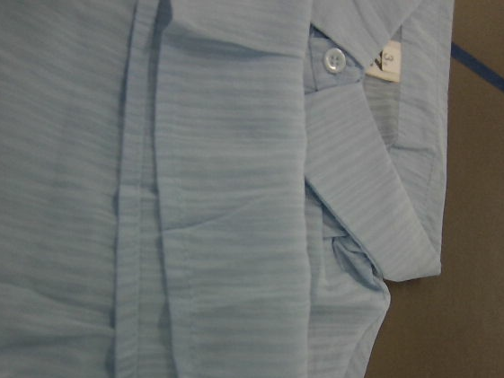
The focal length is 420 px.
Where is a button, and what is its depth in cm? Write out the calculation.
Location: (334, 60)
Endpoints: (334, 48), (334, 73)
Size in pixels = 73 − 48 = 25 px
Physical size ≈ 1.3 cm
Distance from the camera = focal length × physical size / size in pixels = 420 × 1.3 / 25 = 21.8 cm
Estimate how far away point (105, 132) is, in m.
0.16
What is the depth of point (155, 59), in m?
0.17
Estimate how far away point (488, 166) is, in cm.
25.5
